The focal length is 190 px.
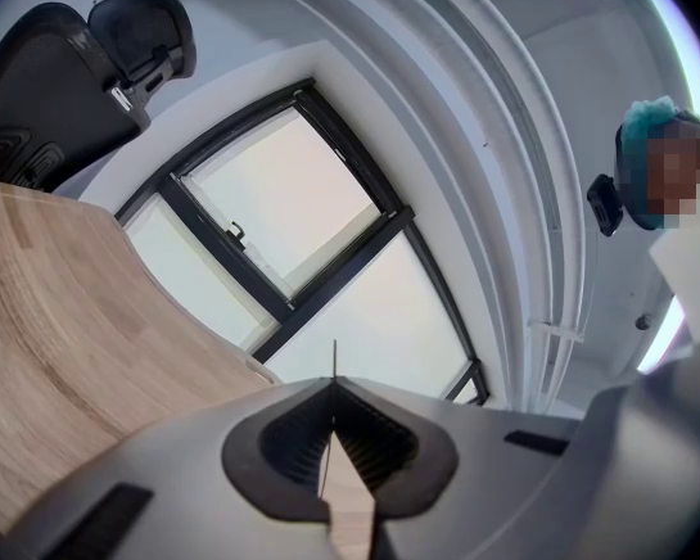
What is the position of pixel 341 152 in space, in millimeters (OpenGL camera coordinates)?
(-33, 641, -872)

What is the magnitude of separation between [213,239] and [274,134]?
1.934 ft

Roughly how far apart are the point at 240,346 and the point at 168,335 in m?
0.599

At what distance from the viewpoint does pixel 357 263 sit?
944mm

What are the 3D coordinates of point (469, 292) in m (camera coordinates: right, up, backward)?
(0.784, -0.077, -1.186)

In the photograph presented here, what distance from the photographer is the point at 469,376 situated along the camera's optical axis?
166.2 cm

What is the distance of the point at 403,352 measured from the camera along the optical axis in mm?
1298

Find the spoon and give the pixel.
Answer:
[335, 356]

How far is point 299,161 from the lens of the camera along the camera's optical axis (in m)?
0.844

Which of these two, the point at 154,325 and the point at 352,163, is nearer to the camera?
the point at 154,325

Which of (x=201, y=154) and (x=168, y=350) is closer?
(x=168, y=350)

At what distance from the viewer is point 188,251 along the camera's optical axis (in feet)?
2.197

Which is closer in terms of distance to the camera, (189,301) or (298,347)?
(189,301)

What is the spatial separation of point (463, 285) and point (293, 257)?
1067mm

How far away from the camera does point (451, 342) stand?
153.9cm

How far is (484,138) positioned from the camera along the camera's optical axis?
636mm

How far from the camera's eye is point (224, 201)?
2.373 ft

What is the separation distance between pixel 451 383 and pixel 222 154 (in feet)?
7.949
